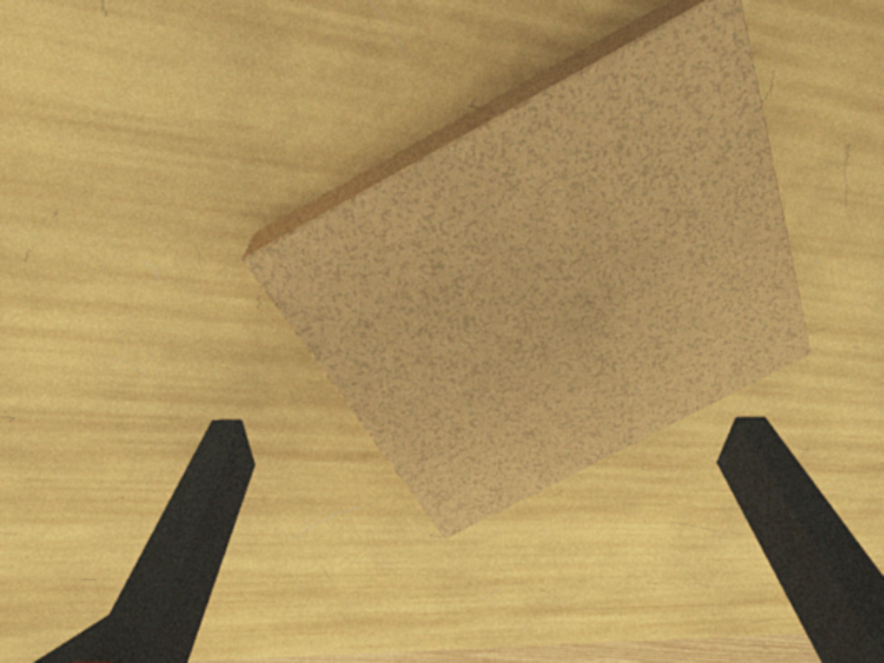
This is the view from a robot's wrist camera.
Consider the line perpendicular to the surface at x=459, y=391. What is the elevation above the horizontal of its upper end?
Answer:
90°
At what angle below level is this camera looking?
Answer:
63°
